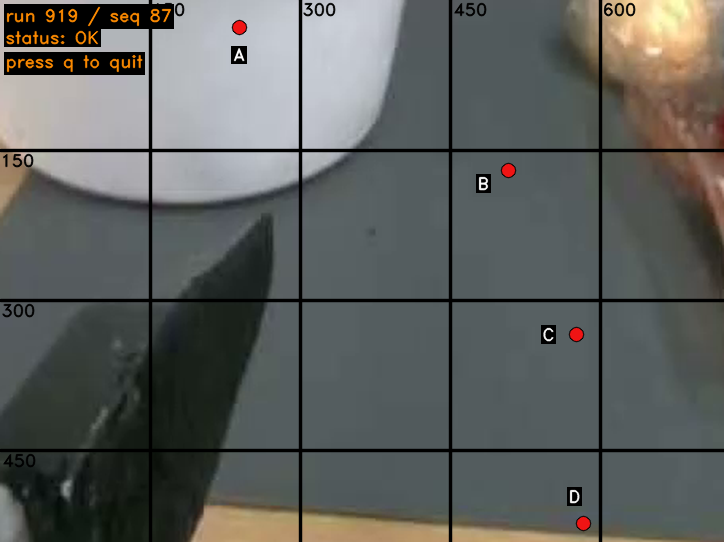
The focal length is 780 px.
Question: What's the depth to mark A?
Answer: 11.7 inches.

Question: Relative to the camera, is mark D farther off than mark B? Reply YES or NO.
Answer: NO.

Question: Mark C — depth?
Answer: 12.0 inches.

